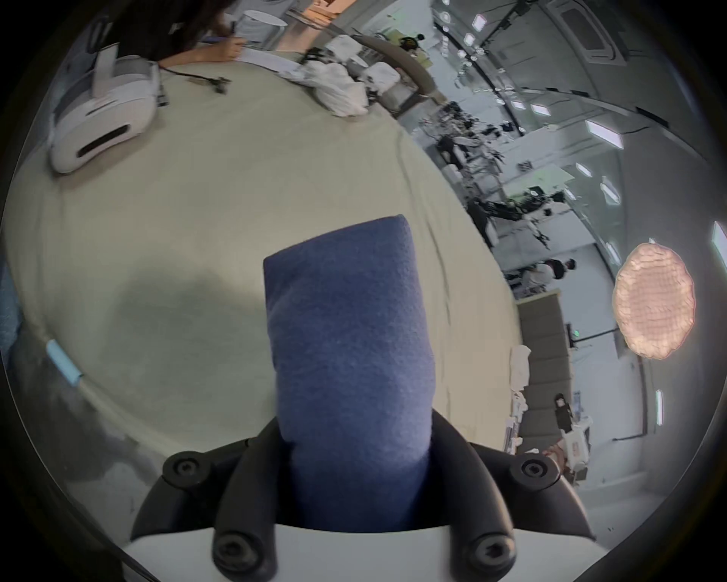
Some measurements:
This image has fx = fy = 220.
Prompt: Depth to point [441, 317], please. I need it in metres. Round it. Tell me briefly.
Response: Looking through the camera, point [441, 317] is about 0.54 m away.

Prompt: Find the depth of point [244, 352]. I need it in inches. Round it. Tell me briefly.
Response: In camera coordinates, point [244, 352] has a depth of 8 in.

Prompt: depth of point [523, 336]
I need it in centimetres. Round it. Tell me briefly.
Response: From where the picture was taken, point [523, 336] is about 120 cm away.

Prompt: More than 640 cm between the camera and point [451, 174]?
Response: no

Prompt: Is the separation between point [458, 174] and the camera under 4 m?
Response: yes

